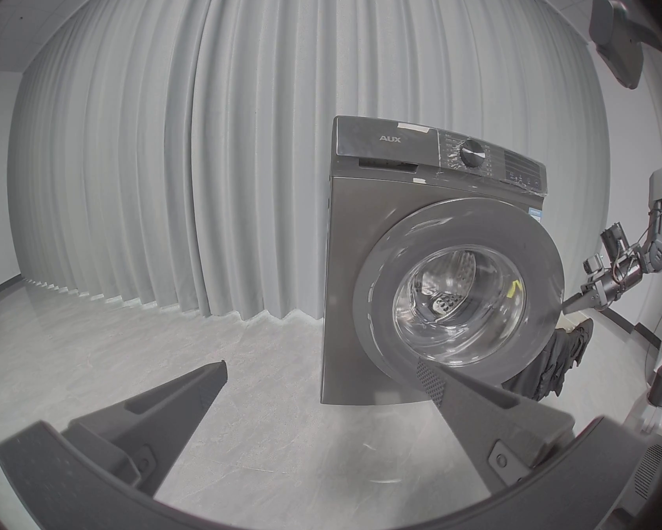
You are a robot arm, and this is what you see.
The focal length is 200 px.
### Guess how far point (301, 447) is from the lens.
Around 48.1 cm

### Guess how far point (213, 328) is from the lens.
Around 95.9 cm

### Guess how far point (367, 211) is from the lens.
Around 40.3 cm

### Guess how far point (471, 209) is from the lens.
Around 37.8 cm

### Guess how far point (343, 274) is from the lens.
Around 45.2 cm

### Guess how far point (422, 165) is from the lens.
Around 36.4 cm

